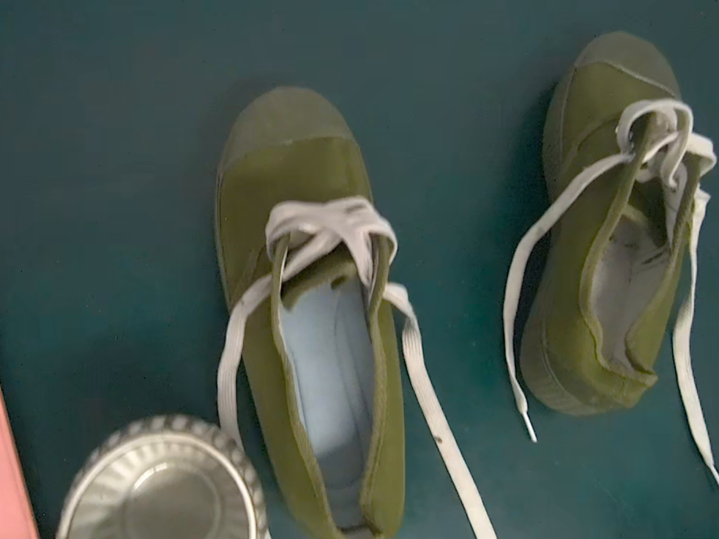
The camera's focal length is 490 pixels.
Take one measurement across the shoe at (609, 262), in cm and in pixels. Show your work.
Actual span ≈ 25.4 cm
Edge pixels: (602, 36), (614, 409)
Apparent span = √((614 - 602)² + (409 - 36)²) = 373 px
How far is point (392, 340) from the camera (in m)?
0.261
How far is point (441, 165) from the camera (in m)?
0.352
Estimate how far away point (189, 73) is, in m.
0.335
